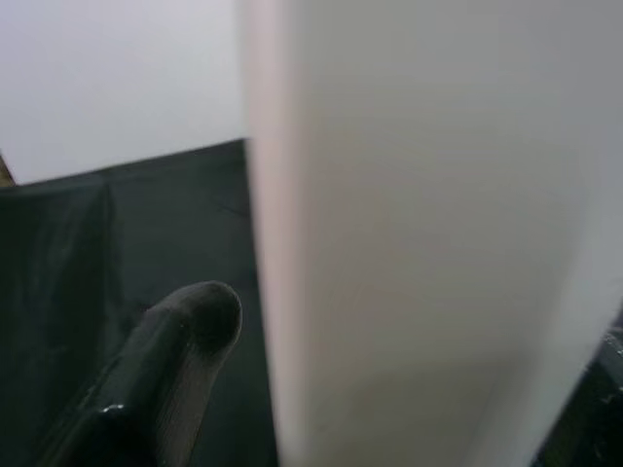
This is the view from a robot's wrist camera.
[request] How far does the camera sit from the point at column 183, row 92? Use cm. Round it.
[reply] Around 49 cm.
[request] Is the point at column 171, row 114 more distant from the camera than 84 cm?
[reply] No
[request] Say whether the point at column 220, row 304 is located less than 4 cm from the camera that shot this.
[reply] No
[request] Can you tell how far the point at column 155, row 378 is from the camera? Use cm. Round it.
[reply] The camera is 6 cm from the point at column 155, row 378.
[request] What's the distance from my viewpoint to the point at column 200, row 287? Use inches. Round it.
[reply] Roughly 4 in from the viewpoint.
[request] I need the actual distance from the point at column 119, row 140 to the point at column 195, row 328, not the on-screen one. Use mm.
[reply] I'd say 506 mm.
